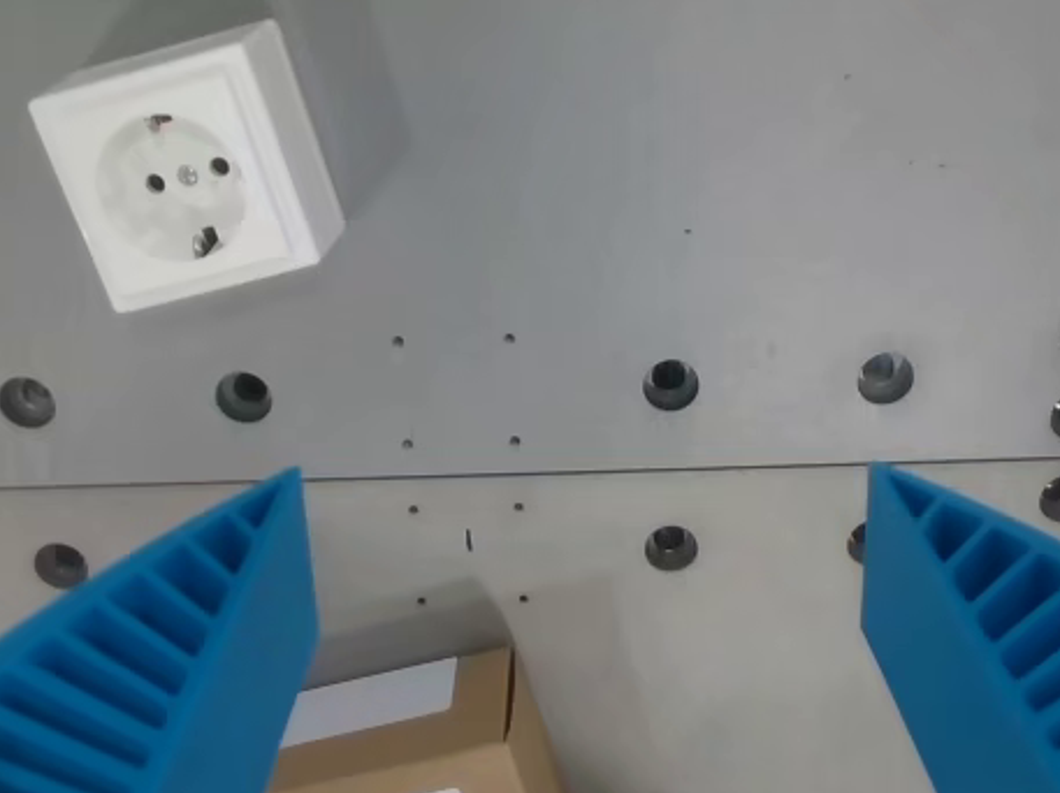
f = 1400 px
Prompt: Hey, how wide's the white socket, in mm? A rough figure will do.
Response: 71 millimetres

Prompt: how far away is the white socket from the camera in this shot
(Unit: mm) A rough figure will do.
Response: 394 millimetres

